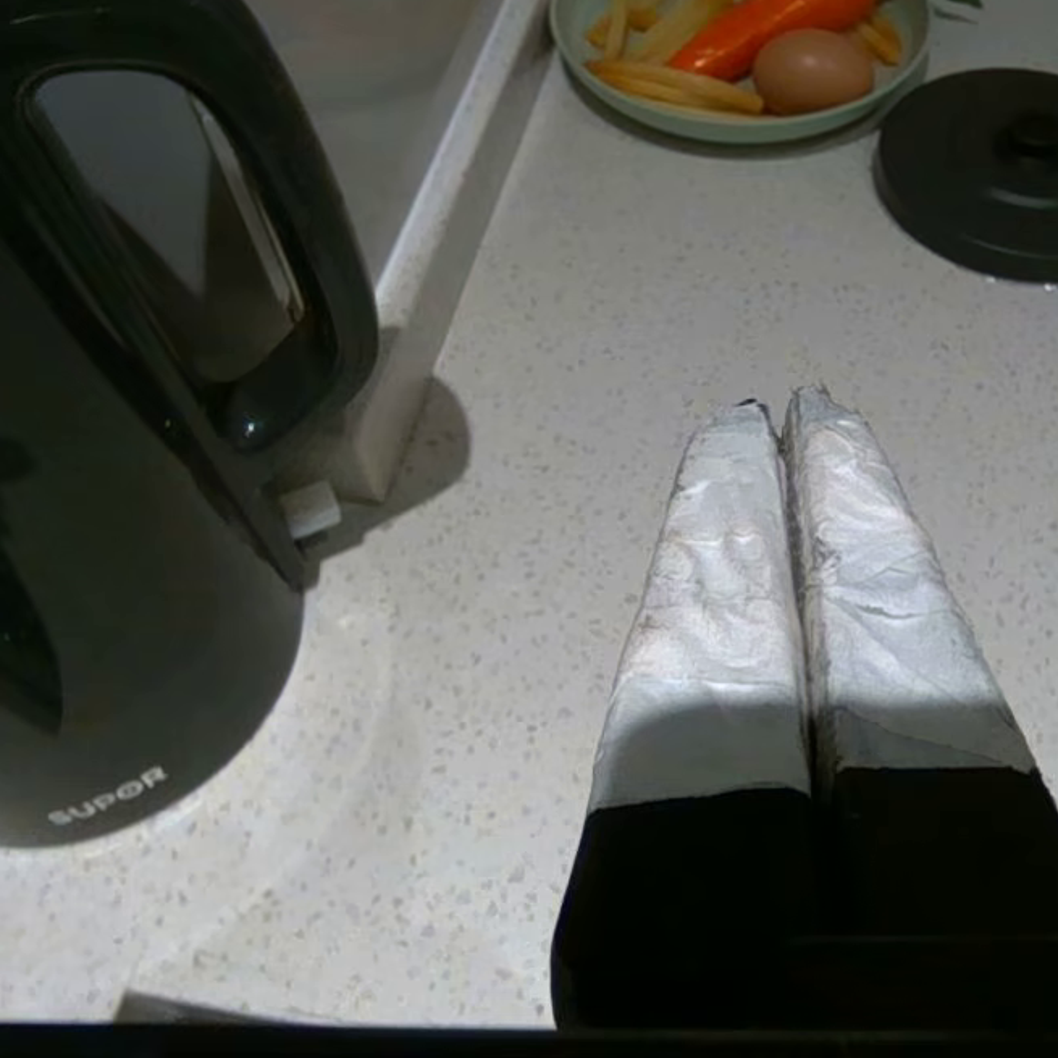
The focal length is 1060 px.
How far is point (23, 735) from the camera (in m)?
0.281
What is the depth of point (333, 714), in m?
0.354
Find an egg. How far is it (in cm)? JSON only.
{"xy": [814, 70], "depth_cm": 50.1}
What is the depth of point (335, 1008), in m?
0.304
